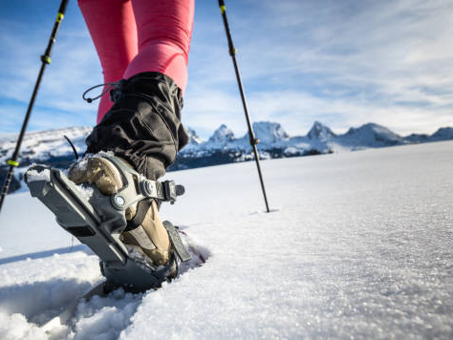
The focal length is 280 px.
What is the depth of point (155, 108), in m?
0.58
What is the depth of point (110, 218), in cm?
49.4
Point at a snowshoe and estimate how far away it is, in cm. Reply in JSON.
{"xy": [109, 221], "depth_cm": 49.2}
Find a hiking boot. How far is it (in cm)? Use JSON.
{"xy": [148, 207], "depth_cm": 57.3}
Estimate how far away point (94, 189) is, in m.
0.49
